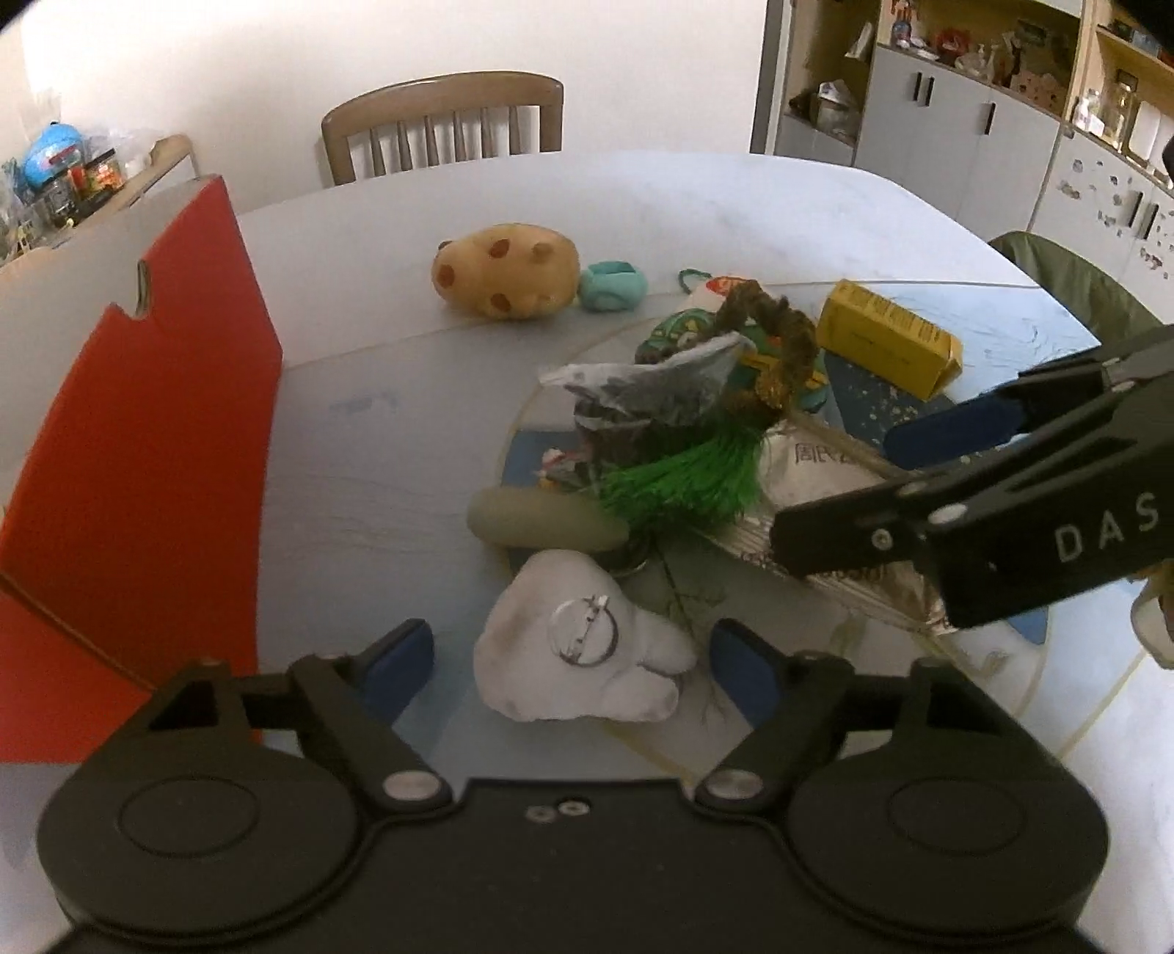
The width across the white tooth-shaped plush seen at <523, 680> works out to 5 centimeters.
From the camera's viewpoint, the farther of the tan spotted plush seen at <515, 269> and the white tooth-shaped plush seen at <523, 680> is the tan spotted plush.
